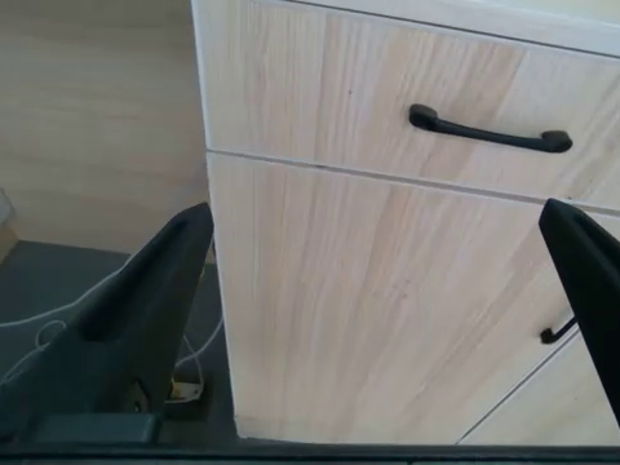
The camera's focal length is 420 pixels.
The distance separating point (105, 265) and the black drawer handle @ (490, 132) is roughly forty-six inches.
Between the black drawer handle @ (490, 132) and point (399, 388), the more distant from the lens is point (399, 388).
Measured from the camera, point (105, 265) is forty-nine inches away.
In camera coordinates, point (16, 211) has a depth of forty-seven inches.
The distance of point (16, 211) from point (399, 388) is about forty-three inches.
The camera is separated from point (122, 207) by forty-six inches.
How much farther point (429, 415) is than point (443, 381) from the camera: five inches.
